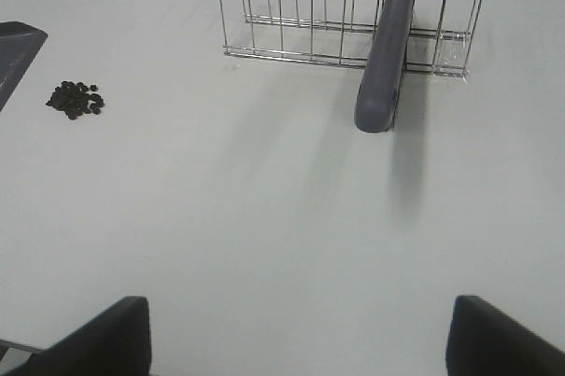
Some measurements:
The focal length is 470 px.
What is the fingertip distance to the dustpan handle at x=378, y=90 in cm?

approximately 24.2 centimetres

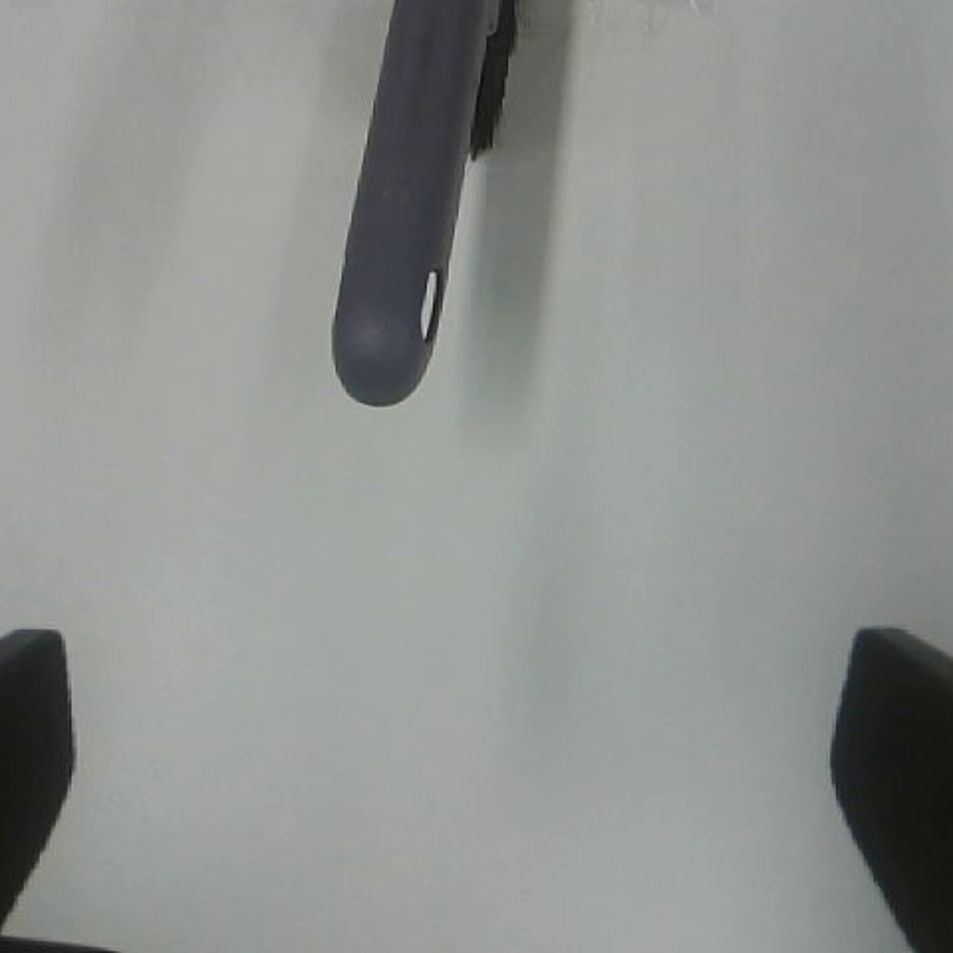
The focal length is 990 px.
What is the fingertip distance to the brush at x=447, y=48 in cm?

approximately 22.5 centimetres

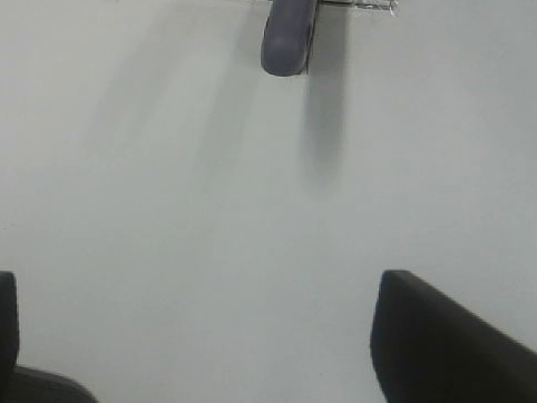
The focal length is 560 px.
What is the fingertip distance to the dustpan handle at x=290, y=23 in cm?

approximately 24.4 centimetres

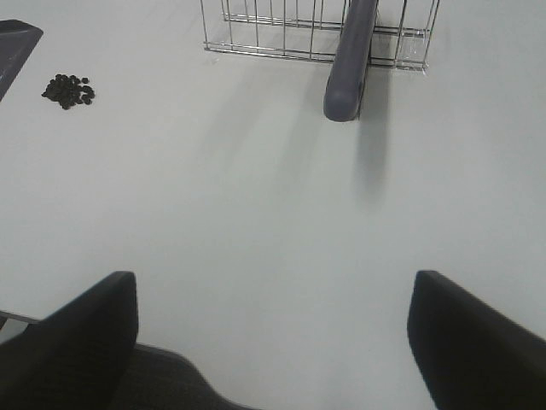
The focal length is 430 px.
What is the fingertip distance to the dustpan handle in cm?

approximately 24.4 centimetres

